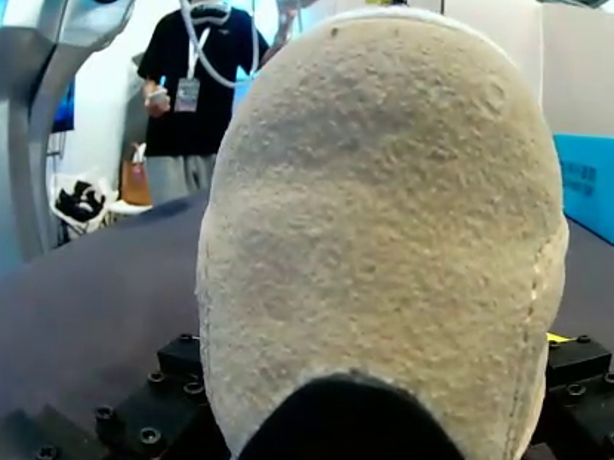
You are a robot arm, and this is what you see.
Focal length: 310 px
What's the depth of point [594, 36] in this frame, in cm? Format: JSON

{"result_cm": 97.5}

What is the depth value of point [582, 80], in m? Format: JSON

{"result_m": 1.136}

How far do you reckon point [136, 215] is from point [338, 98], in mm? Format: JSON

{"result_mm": 416}

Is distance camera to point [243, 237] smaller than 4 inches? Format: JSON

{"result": true}

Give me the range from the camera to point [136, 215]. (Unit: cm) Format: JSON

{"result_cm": 38.7}

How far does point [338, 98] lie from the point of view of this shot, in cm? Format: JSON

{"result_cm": 5.0}

